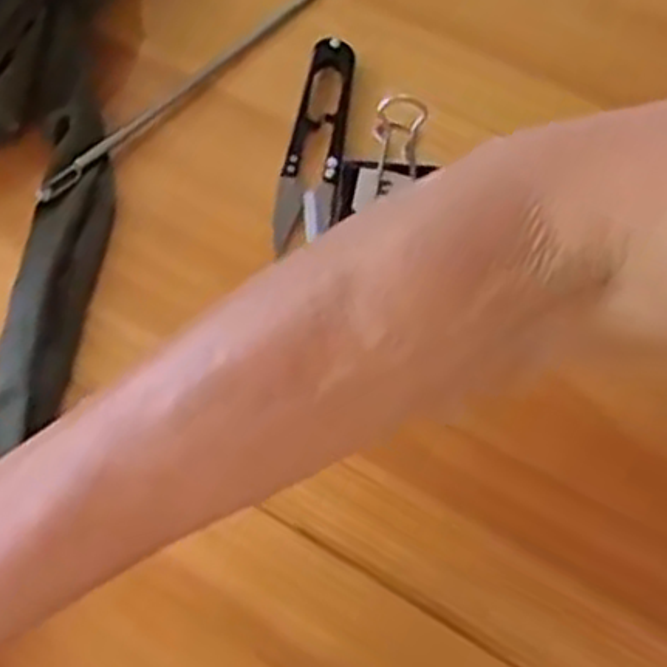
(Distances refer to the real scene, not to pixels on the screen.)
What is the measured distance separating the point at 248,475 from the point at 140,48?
23.2 centimetres

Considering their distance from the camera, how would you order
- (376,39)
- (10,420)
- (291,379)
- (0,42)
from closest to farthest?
(291,379) → (10,420) → (0,42) → (376,39)

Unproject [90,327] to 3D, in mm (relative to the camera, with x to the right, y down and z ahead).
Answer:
(-88, -2, 375)

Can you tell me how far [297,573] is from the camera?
0.344 meters

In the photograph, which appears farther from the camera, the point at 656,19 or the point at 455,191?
the point at 656,19

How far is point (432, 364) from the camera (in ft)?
0.881

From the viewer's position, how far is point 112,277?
0.385 meters

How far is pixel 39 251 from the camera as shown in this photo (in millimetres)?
377

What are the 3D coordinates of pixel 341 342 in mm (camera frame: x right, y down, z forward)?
(2, 2, 269)

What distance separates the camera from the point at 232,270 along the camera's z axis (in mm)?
390

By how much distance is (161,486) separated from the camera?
0.266 m

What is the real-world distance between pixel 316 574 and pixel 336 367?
0.101m

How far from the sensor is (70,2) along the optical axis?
41.1cm

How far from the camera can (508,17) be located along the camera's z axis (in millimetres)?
457

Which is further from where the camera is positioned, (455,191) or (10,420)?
(10,420)

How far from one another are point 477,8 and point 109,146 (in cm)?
17.5

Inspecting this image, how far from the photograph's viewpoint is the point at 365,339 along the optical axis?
10.57 inches

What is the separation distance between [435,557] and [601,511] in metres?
0.057

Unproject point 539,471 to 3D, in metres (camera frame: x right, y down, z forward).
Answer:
(0.066, 0.044, 0.367)

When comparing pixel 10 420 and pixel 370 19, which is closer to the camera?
pixel 10 420

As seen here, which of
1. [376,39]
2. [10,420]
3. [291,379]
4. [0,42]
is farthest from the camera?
[376,39]

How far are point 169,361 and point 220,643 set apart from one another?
4.06 inches

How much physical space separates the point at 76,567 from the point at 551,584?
0.158 meters
